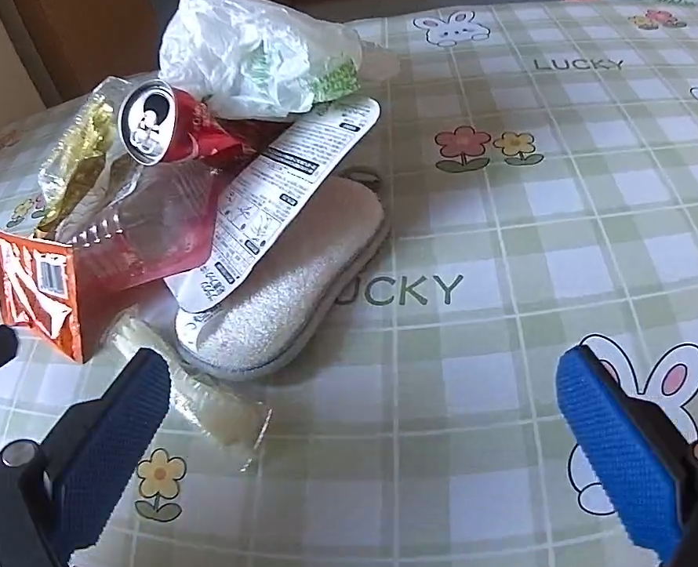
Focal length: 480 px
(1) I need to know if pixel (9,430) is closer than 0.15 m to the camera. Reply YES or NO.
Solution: NO
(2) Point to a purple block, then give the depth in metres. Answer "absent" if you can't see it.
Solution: absent
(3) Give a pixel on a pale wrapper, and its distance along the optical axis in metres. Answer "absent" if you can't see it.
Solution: (216,407), 0.231 m
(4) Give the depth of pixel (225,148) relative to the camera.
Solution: Pixel (225,148) sits 0.299 m from the camera.
